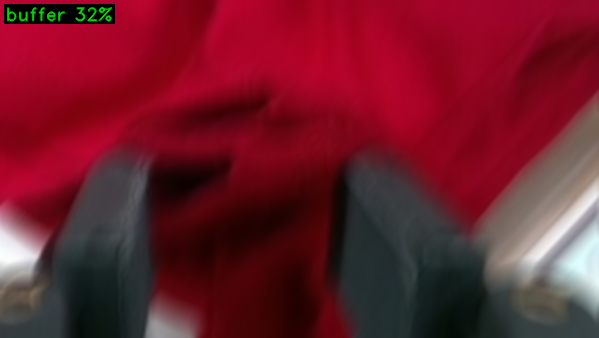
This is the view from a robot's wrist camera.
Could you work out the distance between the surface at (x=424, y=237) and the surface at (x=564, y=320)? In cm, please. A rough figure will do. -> Around 2 cm, point to point.
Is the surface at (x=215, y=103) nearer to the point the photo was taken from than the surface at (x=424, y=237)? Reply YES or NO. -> NO
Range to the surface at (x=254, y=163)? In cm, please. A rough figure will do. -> Looks like 11 cm.
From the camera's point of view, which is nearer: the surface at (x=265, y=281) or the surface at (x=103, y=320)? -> The surface at (x=103, y=320), by the look of it.
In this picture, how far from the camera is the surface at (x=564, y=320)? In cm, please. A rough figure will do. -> Estimated at 7 cm.
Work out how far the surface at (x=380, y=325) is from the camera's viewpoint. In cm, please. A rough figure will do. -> I'd say 9 cm.
